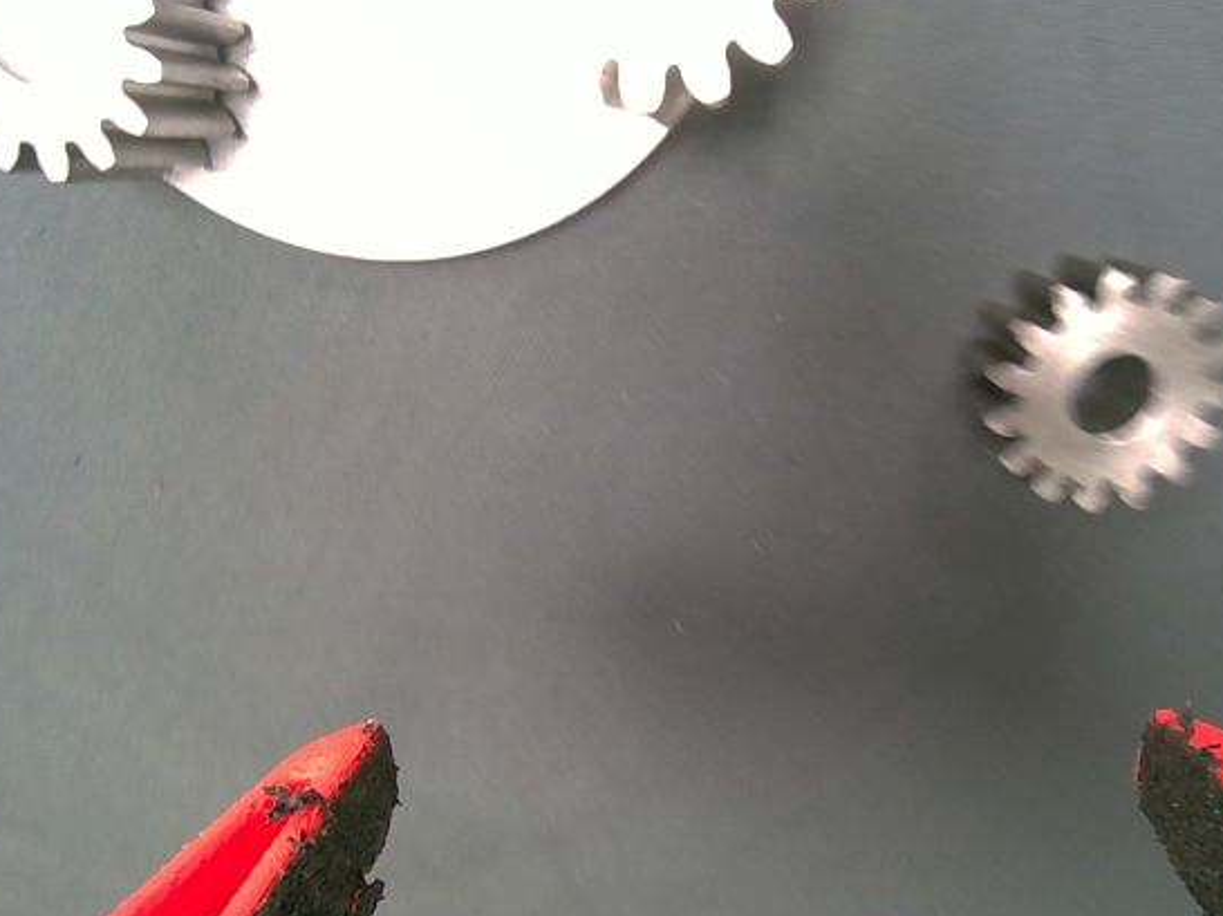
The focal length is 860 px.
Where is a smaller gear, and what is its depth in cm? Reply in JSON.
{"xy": [1114, 393], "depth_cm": 15.2}
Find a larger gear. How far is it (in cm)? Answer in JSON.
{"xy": [117, 79], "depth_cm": 12.1}
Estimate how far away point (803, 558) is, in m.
0.188
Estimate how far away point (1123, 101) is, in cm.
14.9
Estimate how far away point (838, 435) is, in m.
0.176
